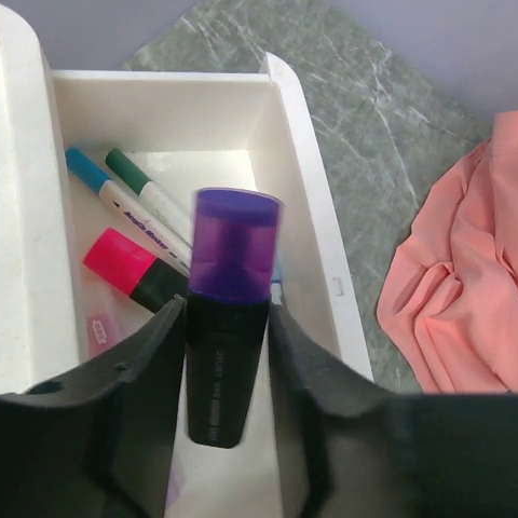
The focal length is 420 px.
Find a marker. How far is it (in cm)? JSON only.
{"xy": [133, 271], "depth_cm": 23.0}
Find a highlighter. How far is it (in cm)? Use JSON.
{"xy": [230, 271], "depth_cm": 12.6}
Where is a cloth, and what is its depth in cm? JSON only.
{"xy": [505, 248], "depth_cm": 42.9}
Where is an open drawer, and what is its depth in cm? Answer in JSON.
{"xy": [305, 216], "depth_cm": 21.4}
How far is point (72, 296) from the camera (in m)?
0.15
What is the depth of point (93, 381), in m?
0.08
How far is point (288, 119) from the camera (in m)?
0.22
